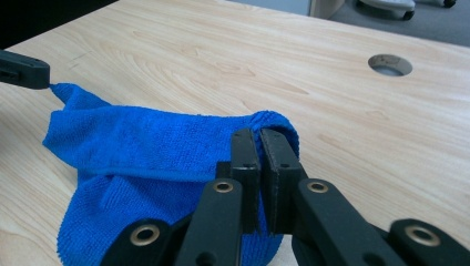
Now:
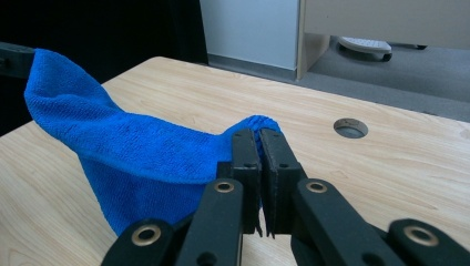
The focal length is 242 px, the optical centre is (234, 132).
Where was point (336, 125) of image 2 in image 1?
[371, 63]
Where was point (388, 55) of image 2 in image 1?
[410, 13]
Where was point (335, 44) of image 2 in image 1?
[351, 0]
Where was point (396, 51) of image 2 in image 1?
[419, 9]
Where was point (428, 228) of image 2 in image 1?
on the gripper
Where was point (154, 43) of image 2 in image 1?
out of view
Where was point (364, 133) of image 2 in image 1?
[407, 71]
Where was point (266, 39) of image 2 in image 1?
out of view
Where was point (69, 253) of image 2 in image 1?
[39, 193]
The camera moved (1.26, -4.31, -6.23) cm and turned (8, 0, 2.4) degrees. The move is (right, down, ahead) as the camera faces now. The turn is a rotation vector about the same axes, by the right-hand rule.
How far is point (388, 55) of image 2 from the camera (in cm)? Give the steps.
Same point in image 1: (410, 13)
Lens distortion: small
With the camera's turn undone = (410, 13) rotated by (-8, 0, -2.4) degrees = (396, 46)
Shift in y = 46 - 55 = -9 px, too small to triangulate
Estimated depth ≈ 167.1 cm
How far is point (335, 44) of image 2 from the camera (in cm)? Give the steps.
Same point in image 1: (351, 0)
Lens distortion: small
With the camera's turn undone = (351, 0) rotated by (-8, 0, -2.4) degrees = (339, 37)
Shift in y = 37 - 44 = -7 px, too small to triangulate
Estimated depth ≈ 197.0 cm
